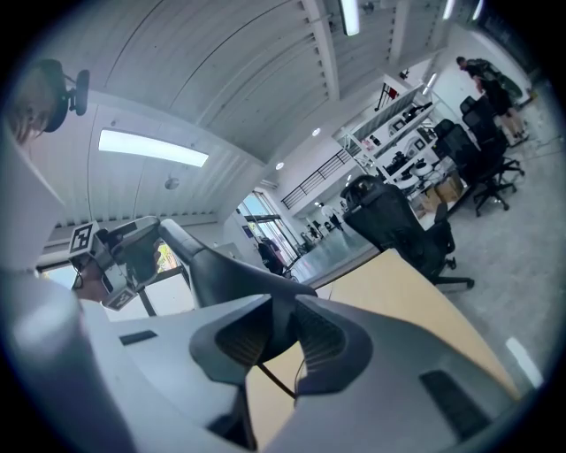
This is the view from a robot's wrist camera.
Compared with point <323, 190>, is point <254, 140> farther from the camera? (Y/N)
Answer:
N.
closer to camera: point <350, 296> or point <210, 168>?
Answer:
Point <350, 296>.
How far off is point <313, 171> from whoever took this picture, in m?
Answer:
4.89 m.
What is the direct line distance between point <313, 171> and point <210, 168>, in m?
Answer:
3.99 m.
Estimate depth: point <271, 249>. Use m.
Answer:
3.21 m.
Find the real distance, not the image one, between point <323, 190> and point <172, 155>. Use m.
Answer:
4.83 m.
